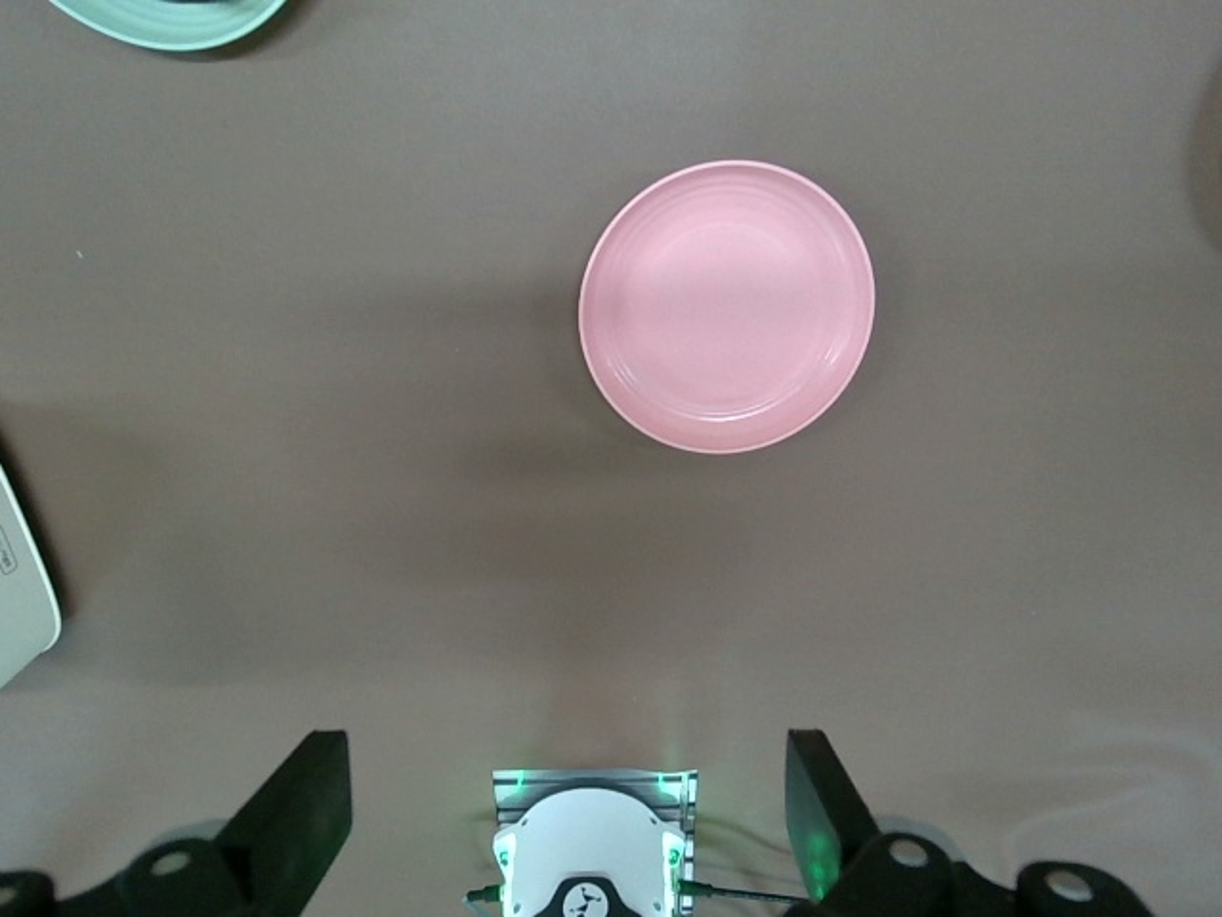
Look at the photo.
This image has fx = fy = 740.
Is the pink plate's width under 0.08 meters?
no
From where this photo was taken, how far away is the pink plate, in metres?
0.510 meters
